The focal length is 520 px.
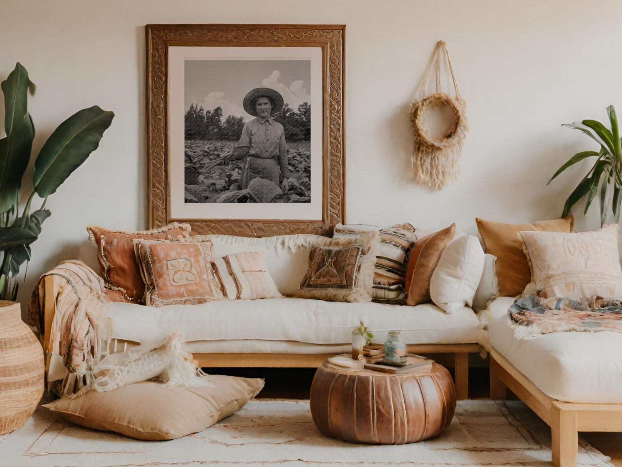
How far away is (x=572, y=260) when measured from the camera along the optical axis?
279cm

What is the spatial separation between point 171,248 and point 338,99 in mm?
1473

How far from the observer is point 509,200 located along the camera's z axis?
353cm

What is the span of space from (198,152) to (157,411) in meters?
1.89

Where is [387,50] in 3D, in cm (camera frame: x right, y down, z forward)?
(51, -123, 351)

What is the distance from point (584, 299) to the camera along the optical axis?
2.65 metres

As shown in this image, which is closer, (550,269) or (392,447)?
(392,447)

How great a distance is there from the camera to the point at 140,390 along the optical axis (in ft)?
7.50

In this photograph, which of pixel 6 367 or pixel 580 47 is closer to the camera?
pixel 6 367

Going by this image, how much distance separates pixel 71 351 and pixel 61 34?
2.21m

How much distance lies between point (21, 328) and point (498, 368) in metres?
2.24

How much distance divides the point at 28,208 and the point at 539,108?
11.2 feet

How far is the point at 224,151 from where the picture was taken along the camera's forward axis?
3525 mm

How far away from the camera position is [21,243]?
267 cm

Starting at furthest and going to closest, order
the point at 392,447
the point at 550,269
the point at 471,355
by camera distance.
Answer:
1. the point at 471,355
2. the point at 550,269
3. the point at 392,447

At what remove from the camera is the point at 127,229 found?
138 inches

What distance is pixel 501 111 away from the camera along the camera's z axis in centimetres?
351

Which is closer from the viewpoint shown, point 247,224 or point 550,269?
point 550,269

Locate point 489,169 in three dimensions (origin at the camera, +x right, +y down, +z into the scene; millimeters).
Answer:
(1200, -427, 3525)

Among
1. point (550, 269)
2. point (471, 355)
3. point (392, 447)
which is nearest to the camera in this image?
point (392, 447)

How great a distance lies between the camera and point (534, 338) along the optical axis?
2.13 metres

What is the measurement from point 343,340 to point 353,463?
0.80m

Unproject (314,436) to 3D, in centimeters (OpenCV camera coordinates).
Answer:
(2, 84, 217)
